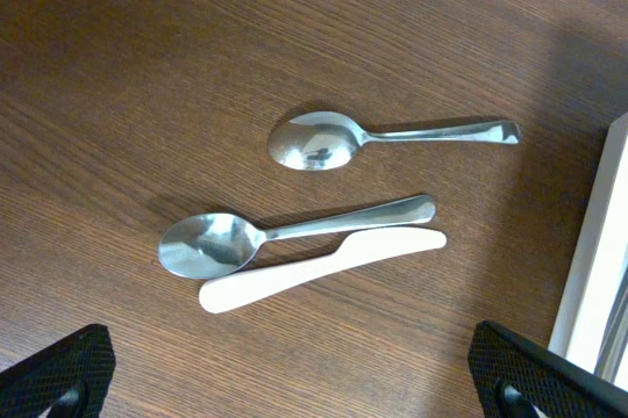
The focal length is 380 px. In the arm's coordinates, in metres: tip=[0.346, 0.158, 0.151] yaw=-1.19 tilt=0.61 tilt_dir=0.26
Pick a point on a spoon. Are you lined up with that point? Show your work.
Spoon: at (318, 141)
Going straight down, the gripper lands at: (273, 295)
Gap right in the picture ≈ 0.030 m
Gap up in the picture ≈ 0.107 m
Picture right, in the arm's axes = (cos(yaw), sin(yaw)) = (cos(-1.19), sin(-1.19)) = (0.372, -0.928)
Picture up, in the arm's axes = (-sin(yaw), cos(yaw)) = (0.928, 0.372)
Move = gap right × picture right + gap up × picture up = 0.030 × (0.372, -0.928) + 0.107 × (0.928, 0.372) = (0.110, 0.012) m
New position = tip + move = (0.346, 0.158) + (0.110, 0.012) = (0.456, 0.170) m
Distance to move = √(0.110² + 0.012²) = 0.111 m
Lined up (within 0.02 m)? 0.111 ≥ 0.02, so no
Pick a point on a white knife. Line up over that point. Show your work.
White knife: at (229, 292)
Going straight down, the gripper lands at: (273, 295)
Gap right in the picture ≈ -0.028 m
Gap up in the picture ≈ 0.003 m
Picture right, in the arm's axes = (cos(yaw), sin(yaw)) = (cos(-1.19), sin(-1.19)) = (0.372, -0.928)
Picture up, in the arm's axes = (-sin(yaw), cos(yaw)) = (0.928, 0.372)
Move = gap right × picture right + gap up × picture up = -0.028 × (0.372, -0.928) + 0.003 × (0.928, 0.372) = (-0.008, 0.027) m
New position = tip + move = (0.346, 0.158) + (-0.008, 0.027) = (0.338, 0.185) m
Distance to move = √((-0.008)² + 0.027²) = 0.028 m
Lined up already (within 0.02 m)? 0.028 ≥ 0.02, so no
